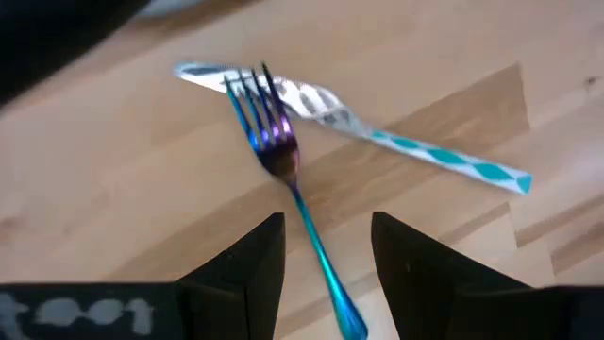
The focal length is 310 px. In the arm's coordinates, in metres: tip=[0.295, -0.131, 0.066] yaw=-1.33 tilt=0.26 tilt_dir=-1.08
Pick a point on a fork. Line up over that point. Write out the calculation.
Fork: at (274, 143)
Going straight down, the gripper lands at: (291, 172)
Gap right in the image ≈ -0.009 m
Gap up in the image ≈ 0.018 m
Image right, in the arm's axes = (cos(yaw), sin(yaw)) = (cos(-1.33), sin(-1.33)) = (0.238, -0.971)
Image up, in the arm's axes = (-sin(yaw), cos(yaw)) = (0.971, 0.238)
Move = gap right × image right + gap up × image up = -0.009 × (0.238, -0.971) + 0.018 × (0.971, 0.238) = (0.015, 0.013) m
New position = tip + move = (0.295, -0.131) + (0.015, 0.013) = (0.310, -0.118) m
Distance to move = √(0.015² + 0.013²) = 0.01985 m
Lined up to begin with (within 0.02 m)? 0.01985 < 0.02, so yes
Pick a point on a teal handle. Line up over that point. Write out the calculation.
Teal handle: at (511, 178)
Going straight down, the gripper lands at: (291, 172)
Gap right in the image ≈ 0.142 m
Gap up in the image ≈ -0.011 m
Image right, in the arm's axes = (cos(yaw), sin(yaw)) = (cos(-1.33), sin(-1.33)) = (0.238, -0.971)
Image up, in the arm's axes = (-sin(yaw), cos(yaw)) = (0.971, 0.238)
Move = gap right × image right + gap up × image up = 0.142 × (0.238, -0.971) + (-0.011) × (0.971, 0.238) = (0.023, -0.140) m
New position = tip + move = (0.295, -0.131) + (0.023, -0.140) = (0.318, -0.271) m
Distance to move = √(0.023² + (-0.140)²) = 0.142 m
Lined up to begin with (within 0.02 m)? 0.142 ≥ 0.02, so no
